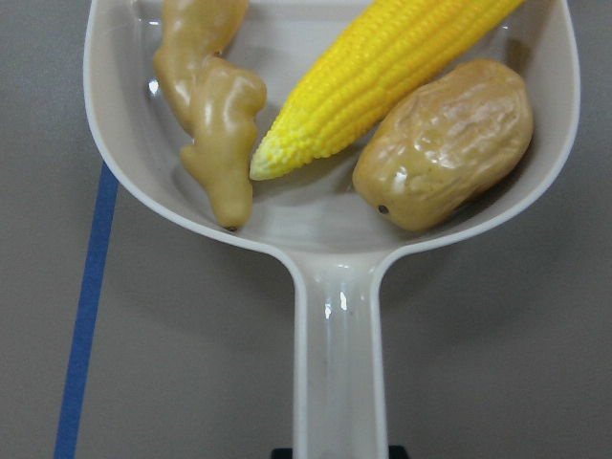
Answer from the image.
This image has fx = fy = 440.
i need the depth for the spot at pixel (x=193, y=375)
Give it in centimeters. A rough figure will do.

22 centimeters

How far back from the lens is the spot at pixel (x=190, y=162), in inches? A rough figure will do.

8 inches

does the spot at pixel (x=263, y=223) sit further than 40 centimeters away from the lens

No

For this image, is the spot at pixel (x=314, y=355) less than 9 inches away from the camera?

Yes

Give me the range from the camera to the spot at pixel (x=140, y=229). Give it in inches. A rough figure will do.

9 inches

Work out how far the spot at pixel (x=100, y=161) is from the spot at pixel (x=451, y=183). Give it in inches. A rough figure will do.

7 inches

